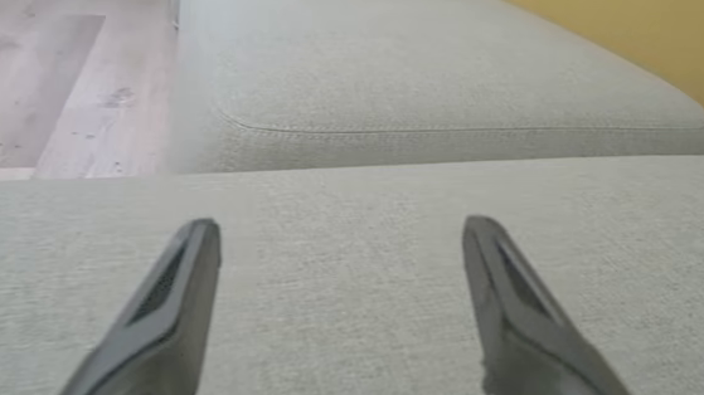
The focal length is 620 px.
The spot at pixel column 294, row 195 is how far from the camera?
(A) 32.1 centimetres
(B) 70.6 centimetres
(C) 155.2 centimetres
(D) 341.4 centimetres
A
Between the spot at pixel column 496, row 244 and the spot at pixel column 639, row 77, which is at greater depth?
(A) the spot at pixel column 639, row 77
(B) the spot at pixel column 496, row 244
A
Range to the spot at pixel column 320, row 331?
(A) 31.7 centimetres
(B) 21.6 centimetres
B
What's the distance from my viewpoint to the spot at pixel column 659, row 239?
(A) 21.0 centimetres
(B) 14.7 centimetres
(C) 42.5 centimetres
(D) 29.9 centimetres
D
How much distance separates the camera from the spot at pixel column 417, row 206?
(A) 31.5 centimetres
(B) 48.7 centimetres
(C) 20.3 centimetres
A
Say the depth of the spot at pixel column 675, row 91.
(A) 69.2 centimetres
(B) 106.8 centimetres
A
